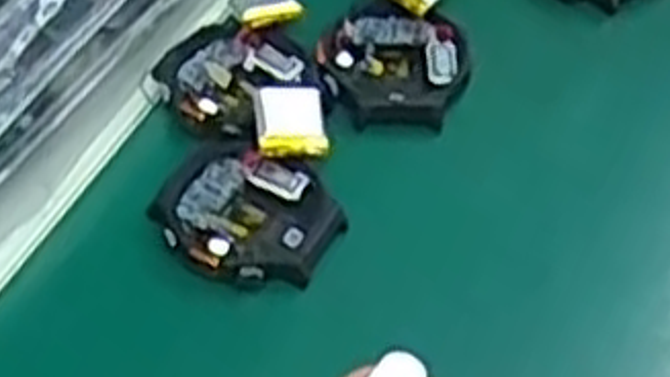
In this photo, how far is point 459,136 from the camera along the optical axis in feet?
1.453

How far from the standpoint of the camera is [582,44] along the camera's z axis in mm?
475

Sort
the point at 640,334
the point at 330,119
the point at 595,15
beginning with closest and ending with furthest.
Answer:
the point at 640,334, the point at 330,119, the point at 595,15

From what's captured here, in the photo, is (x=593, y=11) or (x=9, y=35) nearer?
(x=9, y=35)

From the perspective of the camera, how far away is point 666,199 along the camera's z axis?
0.432 meters

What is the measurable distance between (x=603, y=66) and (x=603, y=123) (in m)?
0.026

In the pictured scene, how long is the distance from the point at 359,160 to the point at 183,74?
0.064 meters

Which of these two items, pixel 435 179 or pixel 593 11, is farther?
pixel 593 11

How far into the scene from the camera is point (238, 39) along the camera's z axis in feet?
1.506

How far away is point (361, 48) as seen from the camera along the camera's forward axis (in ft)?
1.510

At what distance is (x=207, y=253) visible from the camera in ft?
1.320

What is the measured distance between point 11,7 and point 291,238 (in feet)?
0.374

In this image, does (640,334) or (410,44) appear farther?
(410,44)

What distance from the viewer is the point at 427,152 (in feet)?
1.436

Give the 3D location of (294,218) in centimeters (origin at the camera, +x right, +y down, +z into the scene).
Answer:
(-1.2, 0.9, 41.7)

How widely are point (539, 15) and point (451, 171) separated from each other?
0.078 m

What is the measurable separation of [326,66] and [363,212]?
0.183 feet

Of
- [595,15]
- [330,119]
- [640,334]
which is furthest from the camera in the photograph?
[595,15]

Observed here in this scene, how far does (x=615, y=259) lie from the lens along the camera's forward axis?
41.3cm

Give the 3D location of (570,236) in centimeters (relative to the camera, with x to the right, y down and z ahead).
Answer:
(7.1, 1.5, 41.9)

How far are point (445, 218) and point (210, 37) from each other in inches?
4.04

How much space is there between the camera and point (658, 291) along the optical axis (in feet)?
1.330

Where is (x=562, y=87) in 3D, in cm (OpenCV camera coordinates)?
(7.5, -3.3, 46.2)
